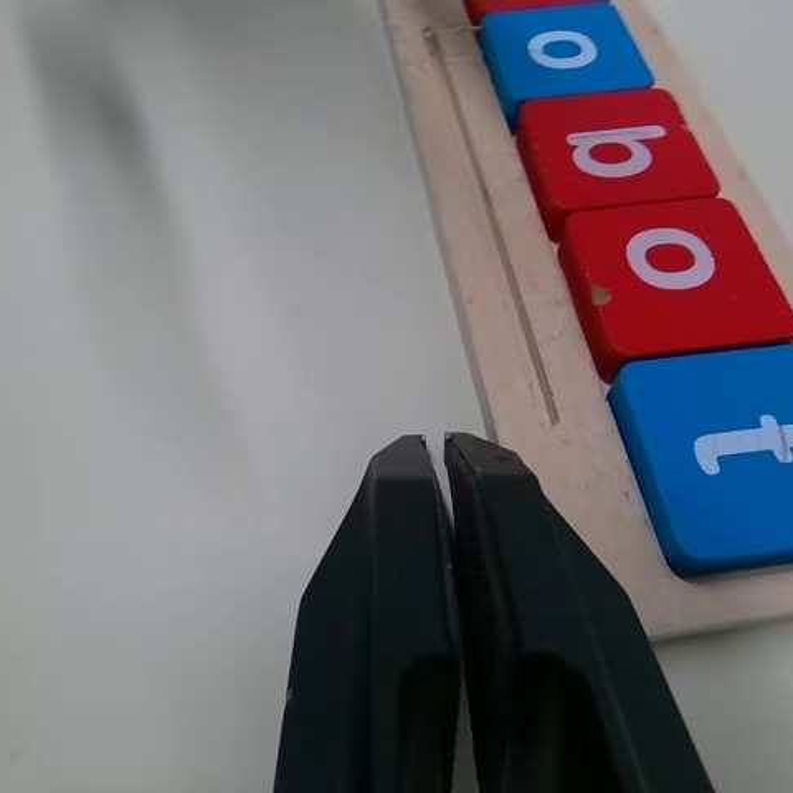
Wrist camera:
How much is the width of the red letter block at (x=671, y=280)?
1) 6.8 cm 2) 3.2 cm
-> 2
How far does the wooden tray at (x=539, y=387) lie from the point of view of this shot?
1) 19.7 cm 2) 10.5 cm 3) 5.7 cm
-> 2
